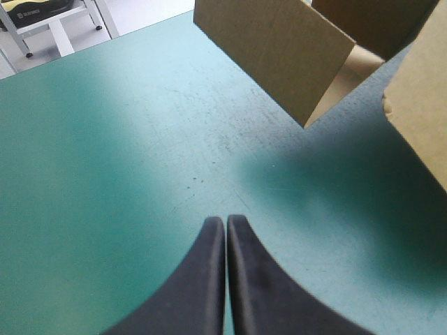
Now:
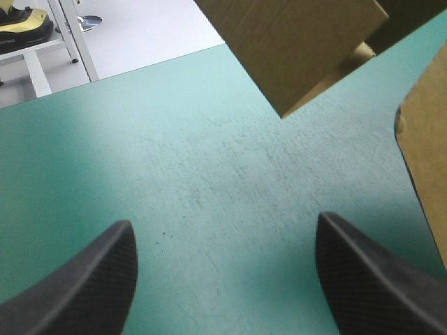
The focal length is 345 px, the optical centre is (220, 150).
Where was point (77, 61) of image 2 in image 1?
[100, 28]
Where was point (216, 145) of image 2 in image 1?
[244, 92]
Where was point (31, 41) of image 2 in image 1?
[55, 10]
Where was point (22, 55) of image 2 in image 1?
[47, 25]
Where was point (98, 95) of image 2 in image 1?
[122, 50]
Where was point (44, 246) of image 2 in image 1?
[80, 193]
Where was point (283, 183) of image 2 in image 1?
[316, 126]
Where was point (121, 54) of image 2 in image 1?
[144, 18]
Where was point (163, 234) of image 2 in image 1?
[194, 179]
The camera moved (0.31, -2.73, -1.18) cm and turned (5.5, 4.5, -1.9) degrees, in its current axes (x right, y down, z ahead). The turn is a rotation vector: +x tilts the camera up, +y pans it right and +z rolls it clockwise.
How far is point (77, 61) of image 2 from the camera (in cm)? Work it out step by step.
In image 1: (100, 28)
Lens distortion: small
Without the rotation = (100, 28) rotated by (-5.5, -4.5, 1.9) degrees = (76, 57)
Disparity in y = 57 - 61 = -4 px, too small to triangulate
Depth ≈ 278.5 cm
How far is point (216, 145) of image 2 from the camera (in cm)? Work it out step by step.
In image 1: (244, 92)
Lens distortion: small
Without the rotation = (244, 92) rotated by (-5.5, -4.5, 1.9) degrees = (218, 126)
Disparity in y = 126 - 145 = -19 px
Pixels from centre = 126 - 150 = -24 px
Depth = (focal length × move down - pixels from centre × move ahead) / disparity = (345 × (-2.73) - (-24) × (-1.18)) / (-19) = (-941.85 - 28.32) / (-19) = -970.17 / (-19) = 51.1 cm
